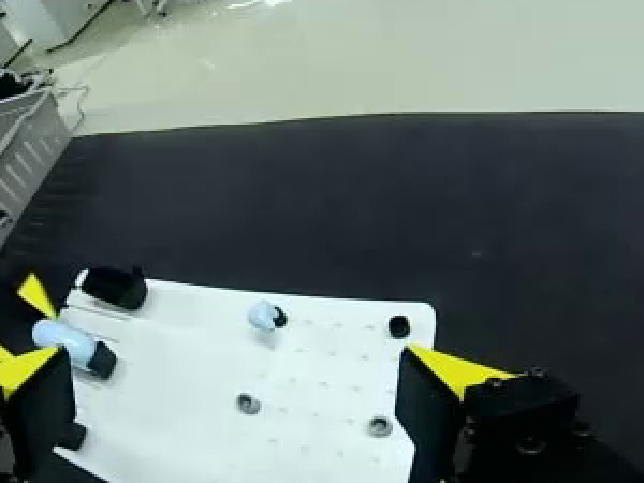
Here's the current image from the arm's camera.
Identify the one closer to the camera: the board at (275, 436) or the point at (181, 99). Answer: board at (275, 436)
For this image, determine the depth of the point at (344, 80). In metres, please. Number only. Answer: 1.762
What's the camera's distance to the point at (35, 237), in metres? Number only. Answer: 0.429
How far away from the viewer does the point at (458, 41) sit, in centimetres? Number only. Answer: 171.2
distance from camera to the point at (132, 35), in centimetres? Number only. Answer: 279.0
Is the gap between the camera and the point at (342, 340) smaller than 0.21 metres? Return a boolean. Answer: False
